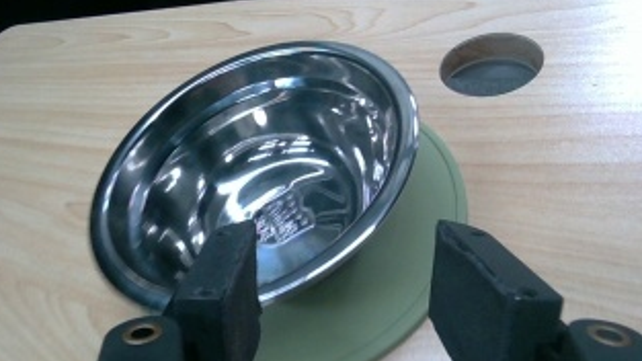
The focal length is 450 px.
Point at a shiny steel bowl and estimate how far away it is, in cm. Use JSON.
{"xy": [275, 144], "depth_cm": 21.8}
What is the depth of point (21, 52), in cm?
46.1
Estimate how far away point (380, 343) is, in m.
0.163
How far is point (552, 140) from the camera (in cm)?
19.1
